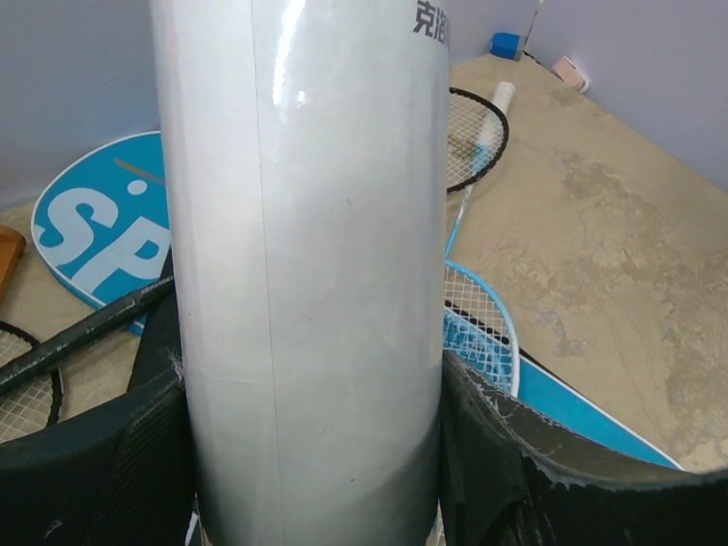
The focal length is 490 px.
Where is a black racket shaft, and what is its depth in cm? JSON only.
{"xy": [41, 358], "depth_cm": 40.5}
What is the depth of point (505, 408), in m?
0.100
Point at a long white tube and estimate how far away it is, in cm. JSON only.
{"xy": [303, 85], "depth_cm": 8.0}
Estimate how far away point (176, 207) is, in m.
0.093
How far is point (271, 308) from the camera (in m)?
0.088
